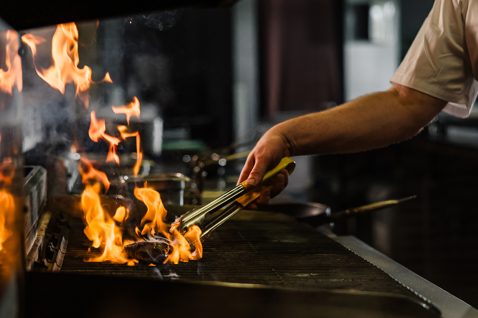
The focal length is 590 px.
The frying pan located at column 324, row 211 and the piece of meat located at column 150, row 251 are 0.51 m apart.
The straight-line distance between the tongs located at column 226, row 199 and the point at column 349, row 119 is 0.37 m.
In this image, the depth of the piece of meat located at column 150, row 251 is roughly 1.06 m.
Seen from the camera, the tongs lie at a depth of 1.20 m.
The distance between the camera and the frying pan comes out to 1.42 m.
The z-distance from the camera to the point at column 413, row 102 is 1.36 m.
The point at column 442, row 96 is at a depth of 1.34 m.
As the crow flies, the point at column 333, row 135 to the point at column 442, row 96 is 0.26 m.
